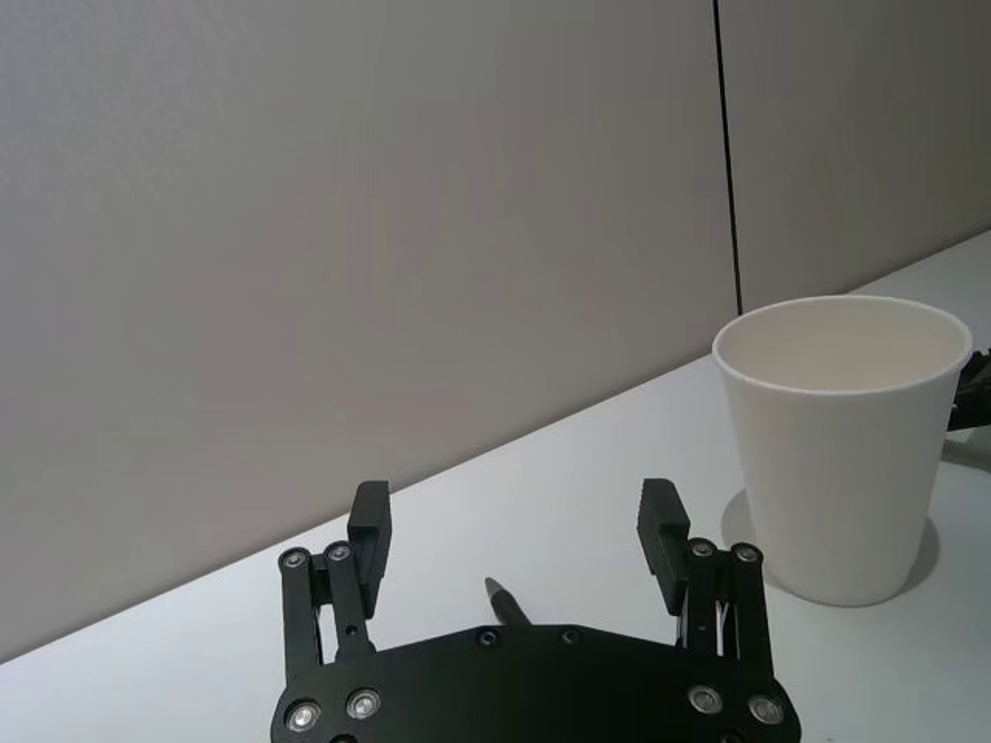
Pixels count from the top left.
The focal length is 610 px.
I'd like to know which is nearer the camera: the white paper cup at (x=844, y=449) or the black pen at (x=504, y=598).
Should be the white paper cup.
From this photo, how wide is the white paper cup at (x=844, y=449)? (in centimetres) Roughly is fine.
roughly 8cm
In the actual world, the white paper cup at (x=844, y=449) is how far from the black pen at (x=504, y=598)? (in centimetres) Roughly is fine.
Close to 17cm.
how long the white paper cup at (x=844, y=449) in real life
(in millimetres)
About 127mm, I think.
